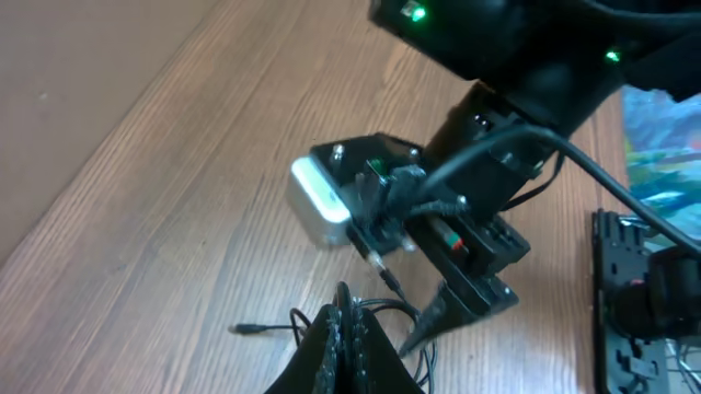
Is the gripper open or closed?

The gripper at the bottom edge looks closed.

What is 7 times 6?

42

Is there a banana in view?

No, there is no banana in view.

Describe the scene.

A black robot arm with green lights reaches over a wooden surface, with a small silver and black device at its end. Black cables lie on the surface below it. Another black piece of equipment and a colorful blue-green patterned area are visible at the right.

So how far is the point at (613, 258) from the surface at (574, 324)? [cm] No need to be exact.

10 cm.

what depth is the surface at (302, 39) at
[cm] No need to be exact.

68 cm.

checking depth order, the surface at (360, 61) or the surface at (574, 324) nearer the camera?

The surface at (574, 324).

In this picture, how far from the camera is the point at (613, 258)? [cm] No need to be exact.

47 cm.

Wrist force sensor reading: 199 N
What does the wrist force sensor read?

199 N

